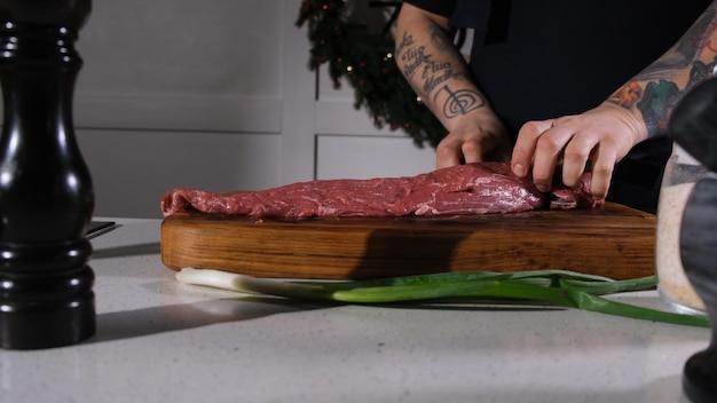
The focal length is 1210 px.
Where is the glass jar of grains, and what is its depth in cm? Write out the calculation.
Location: (671, 230)
Endpoints: (675, 309), (676, 144)
Size in pixels = sqrt((676 - 675)**2 + (309 - 144)**2) = 165 px
Actual size ~ 12.2 cm
Depth = focal length * actual size / size in pixels = 1210 * 12.2 / 165 = 89.5 cm
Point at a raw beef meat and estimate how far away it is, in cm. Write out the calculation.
Location: (378, 197)
Endpoints: (162, 204), (577, 200)
Size in pixels = sqrt((577 - 162)**2 + (204 - 200)**2) = 415 px
Actual size ~ 40.0 cm
Depth = focal length * actual size / size in pixels = 1210 * 40.0 / 415 = 116.6 cm
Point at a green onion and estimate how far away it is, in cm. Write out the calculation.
Location: (456, 291)
Endpoints: (176, 277), (708, 318)
Size in pixels = sqrt((708 - 176)**2 + (318 - 277)**2) = 534 px
Actual size ~ 39.1 cm
Depth = focal length * actual size / size in pixels = 1210 * 39.1 / 534 = 88.6 cm
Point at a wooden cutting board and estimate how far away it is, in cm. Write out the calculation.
Location: (412, 244)
Endpoints: (162, 247), (653, 240)
Size in pixels = sqrt((653 - 162)**2 + (247 - 240)**2) = 491 px
Actual size ~ 41.5 cm
Depth = focal length * actual size / size in pixels = 1210 * 41.5 / 491 = 102.3 cm
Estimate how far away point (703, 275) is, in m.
0.727
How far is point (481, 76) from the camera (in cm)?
154.5
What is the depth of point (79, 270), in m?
0.801
